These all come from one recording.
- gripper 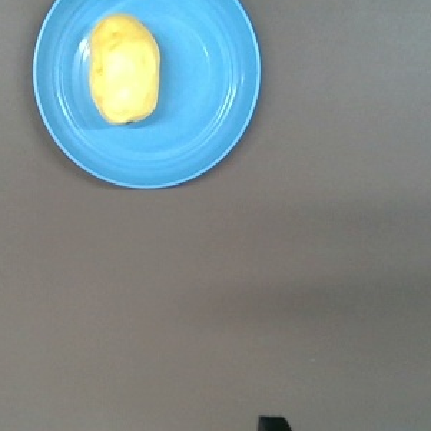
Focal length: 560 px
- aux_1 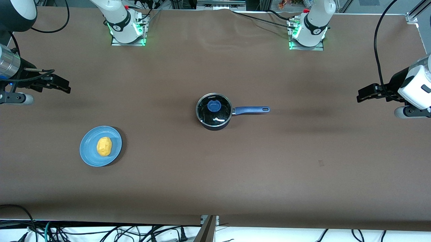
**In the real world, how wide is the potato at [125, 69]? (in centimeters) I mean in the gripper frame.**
5.9

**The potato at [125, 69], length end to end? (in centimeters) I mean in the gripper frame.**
9.0

